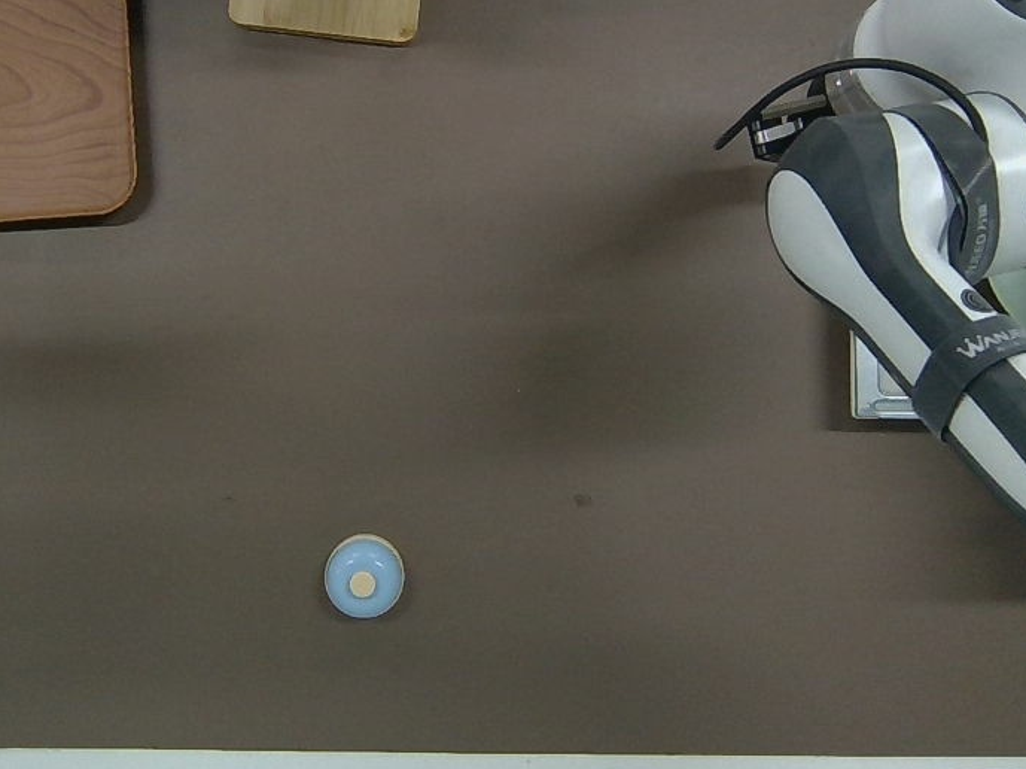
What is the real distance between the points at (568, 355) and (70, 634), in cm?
46.6
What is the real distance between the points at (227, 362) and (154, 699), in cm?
27.5
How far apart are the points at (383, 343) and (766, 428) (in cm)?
32.6
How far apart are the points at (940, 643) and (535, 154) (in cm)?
51.8
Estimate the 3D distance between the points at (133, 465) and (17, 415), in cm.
10.5
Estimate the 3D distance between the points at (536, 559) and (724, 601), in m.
0.158
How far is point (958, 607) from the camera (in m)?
0.832
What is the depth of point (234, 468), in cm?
84.0
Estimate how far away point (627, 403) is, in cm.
84.4
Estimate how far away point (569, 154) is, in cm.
86.1
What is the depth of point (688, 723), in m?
0.818
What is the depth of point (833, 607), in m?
0.828
